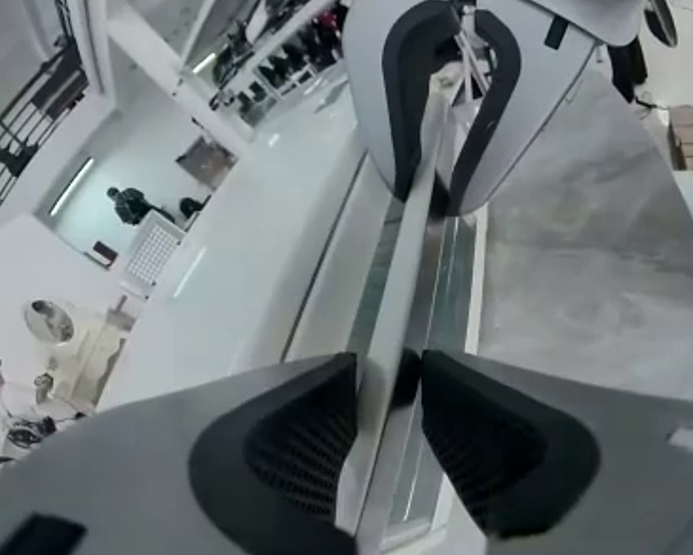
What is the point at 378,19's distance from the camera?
0.079 metres

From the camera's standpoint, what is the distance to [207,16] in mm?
1179

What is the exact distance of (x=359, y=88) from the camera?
101mm

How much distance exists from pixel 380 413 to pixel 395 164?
104 mm

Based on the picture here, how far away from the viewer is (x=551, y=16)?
0.175 ft

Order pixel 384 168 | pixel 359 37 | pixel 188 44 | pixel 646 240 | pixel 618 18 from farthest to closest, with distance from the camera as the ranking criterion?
pixel 188 44 → pixel 646 240 → pixel 384 168 → pixel 359 37 → pixel 618 18

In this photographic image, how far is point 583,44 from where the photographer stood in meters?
0.054

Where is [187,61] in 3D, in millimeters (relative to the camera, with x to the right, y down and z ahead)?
(-1296, -1550, 1689)

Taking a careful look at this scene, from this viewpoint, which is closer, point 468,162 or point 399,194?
point 468,162

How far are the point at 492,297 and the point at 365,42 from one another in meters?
0.314

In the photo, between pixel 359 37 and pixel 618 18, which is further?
pixel 359 37

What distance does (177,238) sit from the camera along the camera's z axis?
1.385 metres

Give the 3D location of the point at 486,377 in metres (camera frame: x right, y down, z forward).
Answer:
(0.041, 0.032, 0.081)

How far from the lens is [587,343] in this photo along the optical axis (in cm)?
23.0

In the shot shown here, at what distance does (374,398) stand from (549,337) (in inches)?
9.66

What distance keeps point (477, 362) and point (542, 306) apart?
0.821ft

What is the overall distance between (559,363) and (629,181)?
0.242 metres

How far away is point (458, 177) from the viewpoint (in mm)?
110

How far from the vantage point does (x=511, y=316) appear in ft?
0.977

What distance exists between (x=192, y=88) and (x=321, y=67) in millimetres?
1123

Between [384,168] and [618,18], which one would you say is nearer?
[618,18]

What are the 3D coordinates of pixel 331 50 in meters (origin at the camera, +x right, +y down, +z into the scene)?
(-0.164, -1.627, 1.679)

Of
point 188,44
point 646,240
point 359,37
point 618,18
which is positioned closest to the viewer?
point 618,18
